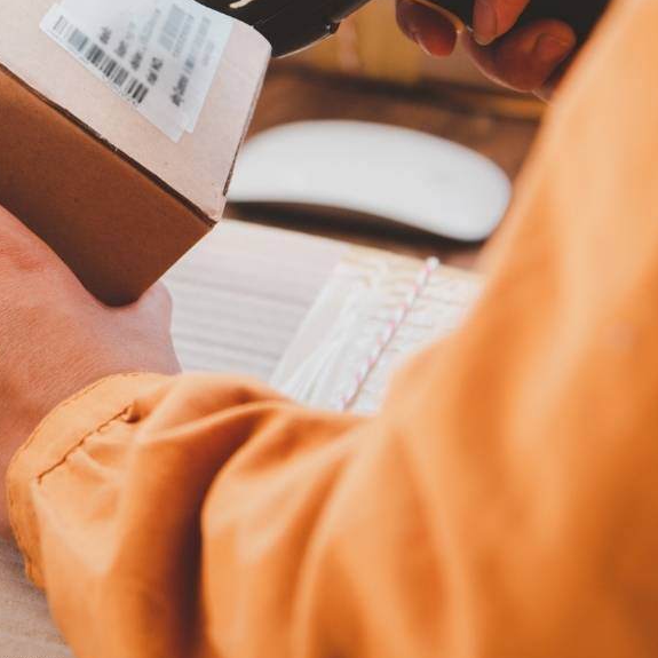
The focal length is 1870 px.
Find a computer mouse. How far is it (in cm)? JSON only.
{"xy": [372, 176], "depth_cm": 77.2}
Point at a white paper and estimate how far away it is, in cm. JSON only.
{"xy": [140, 32], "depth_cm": 55.5}
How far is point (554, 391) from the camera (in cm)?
36.4
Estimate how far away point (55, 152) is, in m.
0.52
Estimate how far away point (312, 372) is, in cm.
61.8
